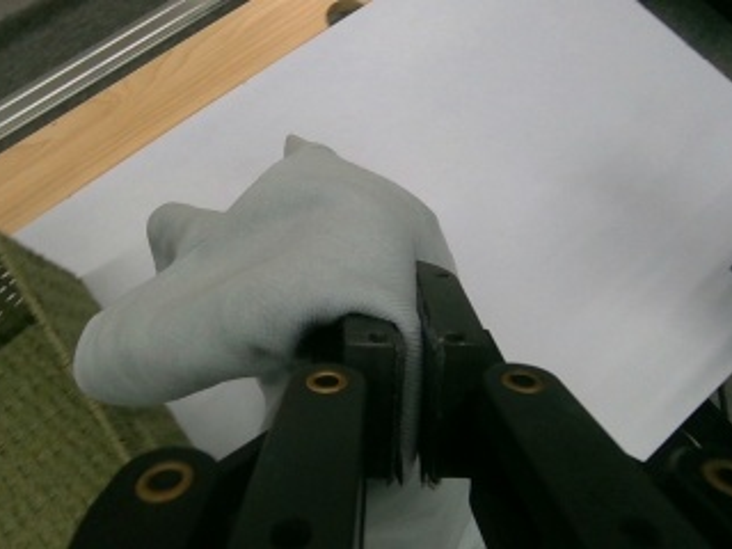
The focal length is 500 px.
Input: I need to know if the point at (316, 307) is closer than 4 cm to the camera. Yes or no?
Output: no
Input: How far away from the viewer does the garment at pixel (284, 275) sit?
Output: 9.6 cm
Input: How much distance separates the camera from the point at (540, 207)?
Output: 47.3 cm
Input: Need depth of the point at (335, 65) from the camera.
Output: 50.0 cm
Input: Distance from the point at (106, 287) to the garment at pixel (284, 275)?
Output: 39.0 cm
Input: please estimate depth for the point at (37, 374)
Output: 39.3 cm
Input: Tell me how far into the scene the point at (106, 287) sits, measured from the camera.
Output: 42.4 cm
